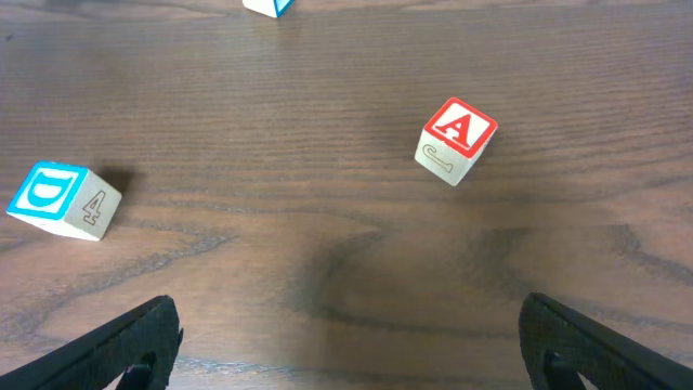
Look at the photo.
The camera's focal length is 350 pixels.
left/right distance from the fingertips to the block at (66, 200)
134 millimeters left or so.

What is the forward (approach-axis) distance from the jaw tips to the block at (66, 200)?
79 millimeters from the fingertips.

